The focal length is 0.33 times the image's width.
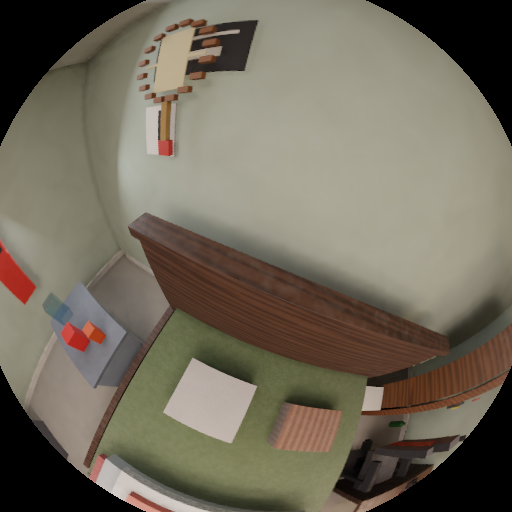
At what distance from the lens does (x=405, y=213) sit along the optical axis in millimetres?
504

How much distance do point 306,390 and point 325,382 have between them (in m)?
0.167

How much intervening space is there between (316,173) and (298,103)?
289mm

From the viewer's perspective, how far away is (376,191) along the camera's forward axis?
516mm

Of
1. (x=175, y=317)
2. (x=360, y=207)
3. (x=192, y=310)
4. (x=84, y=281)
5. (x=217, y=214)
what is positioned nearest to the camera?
(x=360, y=207)

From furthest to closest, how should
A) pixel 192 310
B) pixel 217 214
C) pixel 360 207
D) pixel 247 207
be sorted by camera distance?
pixel 192 310 > pixel 217 214 > pixel 247 207 > pixel 360 207

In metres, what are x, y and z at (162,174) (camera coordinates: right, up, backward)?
(-0.567, 0.494, -0.826)

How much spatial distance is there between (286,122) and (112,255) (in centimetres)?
261.0

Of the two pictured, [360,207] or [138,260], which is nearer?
[360,207]

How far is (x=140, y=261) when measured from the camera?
1.863 meters

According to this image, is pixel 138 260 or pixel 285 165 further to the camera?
pixel 138 260

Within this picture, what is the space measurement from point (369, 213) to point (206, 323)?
117.0cm

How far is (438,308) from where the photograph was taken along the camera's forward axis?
0.681 meters

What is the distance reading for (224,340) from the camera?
104.2 cm

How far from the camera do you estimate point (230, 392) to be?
69.6 cm

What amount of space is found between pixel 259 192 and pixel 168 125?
1.826 feet

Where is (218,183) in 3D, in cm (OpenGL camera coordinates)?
(-18.5, 35.7, -76.1)

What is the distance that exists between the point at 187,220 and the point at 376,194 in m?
1.055

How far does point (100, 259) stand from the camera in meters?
1.597

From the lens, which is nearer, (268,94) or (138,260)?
(268,94)

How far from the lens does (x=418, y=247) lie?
0.555m

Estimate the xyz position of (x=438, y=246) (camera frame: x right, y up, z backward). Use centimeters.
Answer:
(93.0, 4.8, -48.7)

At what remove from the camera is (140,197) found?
103.3 cm
